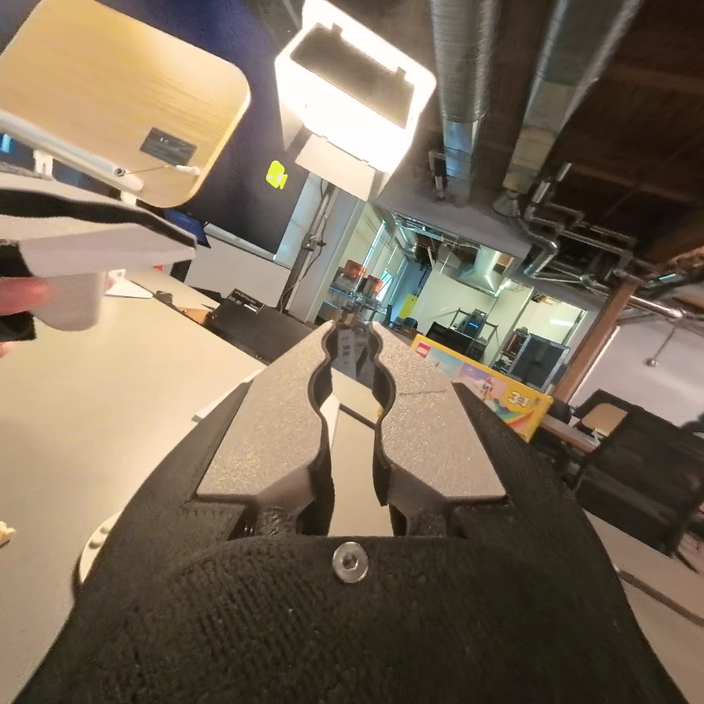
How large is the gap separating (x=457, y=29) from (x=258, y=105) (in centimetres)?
150.6

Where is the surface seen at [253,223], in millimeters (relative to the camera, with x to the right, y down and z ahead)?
(-643, -839, 1996)

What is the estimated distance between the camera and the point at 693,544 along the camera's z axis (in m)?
3.291

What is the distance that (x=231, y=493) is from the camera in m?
0.065

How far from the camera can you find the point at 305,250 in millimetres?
742

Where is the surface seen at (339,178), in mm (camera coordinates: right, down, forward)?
(-28, -390, 688)

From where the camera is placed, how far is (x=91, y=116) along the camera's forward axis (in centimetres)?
42.4

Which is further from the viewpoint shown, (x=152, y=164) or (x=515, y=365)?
(x=515, y=365)

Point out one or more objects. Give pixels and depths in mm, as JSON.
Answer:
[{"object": "wooden book stand", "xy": [108, 87], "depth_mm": 430}, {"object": "bright light panel", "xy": [352, 82], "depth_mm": 418}]

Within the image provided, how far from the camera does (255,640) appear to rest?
0.042 metres

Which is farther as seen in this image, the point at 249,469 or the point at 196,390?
the point at 196,390

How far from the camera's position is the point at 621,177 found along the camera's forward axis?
316.9 centimetres

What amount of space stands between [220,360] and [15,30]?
4.408ft

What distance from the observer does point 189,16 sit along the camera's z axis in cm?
120.9

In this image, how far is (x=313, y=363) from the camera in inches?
4.09

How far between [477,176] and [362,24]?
478.3cm

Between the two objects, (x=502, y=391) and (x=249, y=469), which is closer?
(x=249, y=469)

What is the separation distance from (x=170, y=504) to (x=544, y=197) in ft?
15.750
